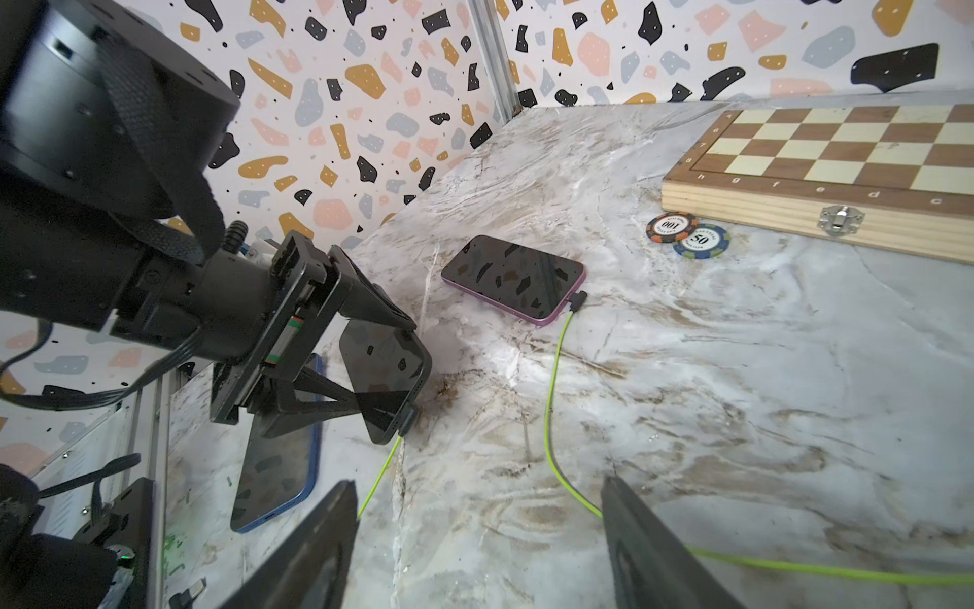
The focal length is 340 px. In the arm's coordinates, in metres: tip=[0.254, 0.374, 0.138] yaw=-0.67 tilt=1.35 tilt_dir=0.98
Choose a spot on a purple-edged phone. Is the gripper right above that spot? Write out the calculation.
Purple-edged phone: at (525, 280)
Going straight down, the gripper lands at: (568, 600)
Gap right in the picture ≈ 0.006 m (measured in the arm's xy plane; from this camera angle, the point appears left of the landing spot)
Gap up in the picture ≈ 0.216 m
Picture right, in the arm's axes = (cos(yaw), sin(yaw)) = (cos(-0.67), sin(-0.67)) = (0.784, -0.621)
Picture up, in the arm's axes = (-sin(yaw), cos(yaw)) = (0.621, 0.784)
Move = gap right · picture right + gap up · picture up = 0.006 · (0.784, -0.621) + 0.216 · (0.621, 0.784) = (0.139, 0.166) m
New position = tip + move = (0.254, 0.374) + (0.139, 0.166) = (0.393, 0.540) m
Distance to move = √(0.139² + 0.166²) = 0.217 m
Lined up (within 0.02 m)? 0.217 ≥ 0.02, so no
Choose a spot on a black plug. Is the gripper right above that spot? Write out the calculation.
Black plug: at (576, 299)
Going straight down, the gripper lands at: (568, 600)
Gap right in the picture ≈ 0.045 m
Gap up in the picture ≈ 0.180 m
Picture right, in the arm's axes = (cos(yaw), sin(yaw)) = (cos(-0.67), sin(-0.67)) = (0.784, -0.621)
Picture up, in the arm's axes = (-sin(yaw), cos(yaw)) = (0.621, 0.784)
Move = gap right · picture right + gap up · picture up = 0.045 · (0.784, -0.621) + 0.180 · (0.621, 0.784) = (0.147, 0.113) m
New position = tip + move = (0.254, 0.374) + (0.147, 0.113) = (0.401, 0.487) m
Distance to move = √(0.147² + 0.113²) = 0.185 m
Lined up (within 0.02 m)? 0.185 ≥ 0.02, so no
